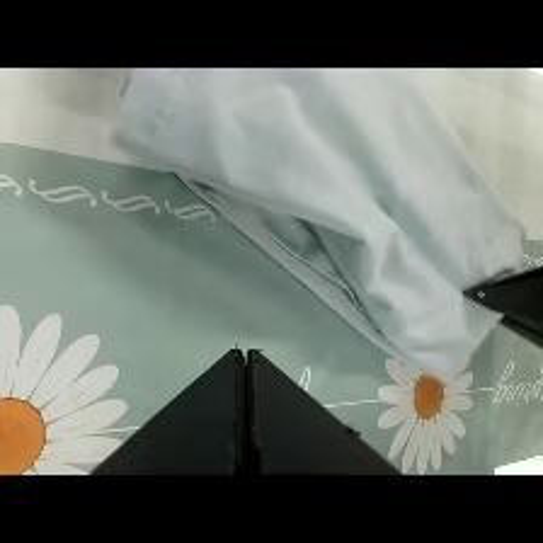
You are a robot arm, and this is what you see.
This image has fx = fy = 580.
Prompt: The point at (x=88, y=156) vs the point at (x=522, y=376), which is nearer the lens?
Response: The point at (x=88, y=156)

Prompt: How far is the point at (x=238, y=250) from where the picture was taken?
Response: 33.7cm

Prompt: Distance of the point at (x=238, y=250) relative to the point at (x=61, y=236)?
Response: 10.3cm

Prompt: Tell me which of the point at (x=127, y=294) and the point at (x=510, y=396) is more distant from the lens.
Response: The point at (x=510, y=396)

